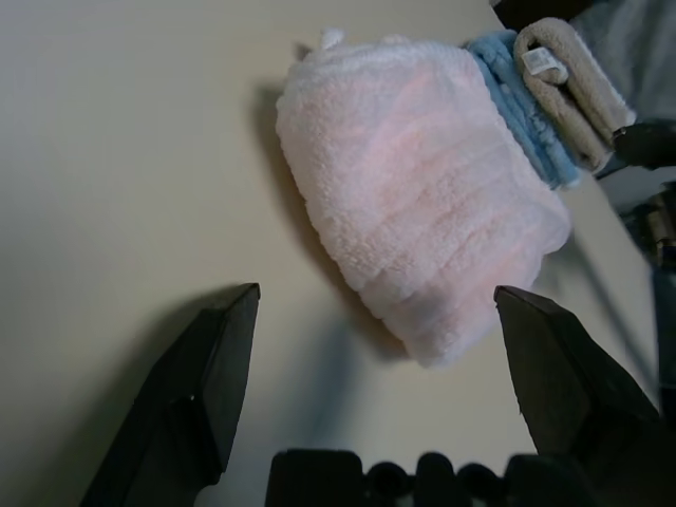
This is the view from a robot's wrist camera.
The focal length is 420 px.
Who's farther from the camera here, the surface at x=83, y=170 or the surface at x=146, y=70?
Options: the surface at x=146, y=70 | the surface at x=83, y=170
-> the surface at x=146, y=70
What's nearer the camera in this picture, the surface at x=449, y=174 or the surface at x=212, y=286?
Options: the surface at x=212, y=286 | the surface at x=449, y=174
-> the surface at x=212, y=286
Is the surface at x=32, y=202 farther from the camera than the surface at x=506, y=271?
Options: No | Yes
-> No
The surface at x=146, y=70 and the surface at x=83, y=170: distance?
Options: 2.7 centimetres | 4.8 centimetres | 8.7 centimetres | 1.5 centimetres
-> 4.8 centimetres
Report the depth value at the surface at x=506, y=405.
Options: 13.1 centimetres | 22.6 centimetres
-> 22.6 centimetres
